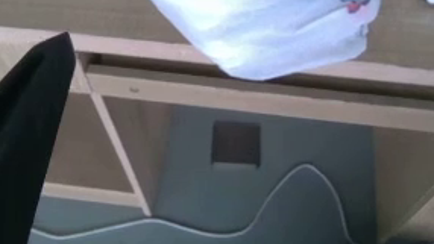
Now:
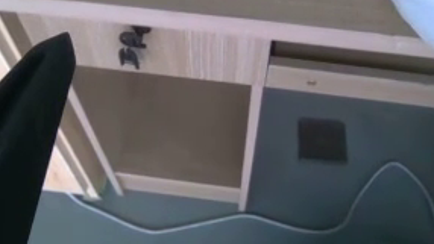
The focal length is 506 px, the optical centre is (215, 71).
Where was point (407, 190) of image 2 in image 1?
[316, 192]
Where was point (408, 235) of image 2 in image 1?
[313, 238]
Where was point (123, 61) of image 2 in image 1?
out of view
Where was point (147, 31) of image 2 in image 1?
out of view
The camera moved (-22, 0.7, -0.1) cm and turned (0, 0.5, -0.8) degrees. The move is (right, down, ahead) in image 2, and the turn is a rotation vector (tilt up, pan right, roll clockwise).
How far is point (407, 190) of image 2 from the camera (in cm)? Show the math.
Match in image 1: (316, 192)
Lens distortion: small
Without the rotation = (316, 192) rotated by (0, -0.5, 0.8) degrees = (310, 193)
Parallax in x = 310 - 407 = -97 px
Pixels from centre = 310 - 215 = 95 px
Depth = (focal length × move right - pixels from centre × move ahead) / parallax = (506 × (-22) - 95 × (-0.1)) / (-97) = (-11132 - (-9.5)) / (-97) = -11122.5 / (-97) = 114.7 cm
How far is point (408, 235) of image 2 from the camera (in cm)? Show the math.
Match in image 1: (313, 238)
Lens distortion: small
Without the rotation = (313, 238) rotated by (0, -0.5, 0.8) degrees = (306, 239)
Parallax in x = 306 - 408 = -102 px
Pixels from centre = 306 - 215 = 91 px
Depth = (focal length × move right - pixels from centre × move ahead) / parallax = (506 × (-22) - 91 × (-0.1)) / (-102) = (-11132 - (-9.1)) / (-102) = -11122.9 / (-102) = 109.0 cm
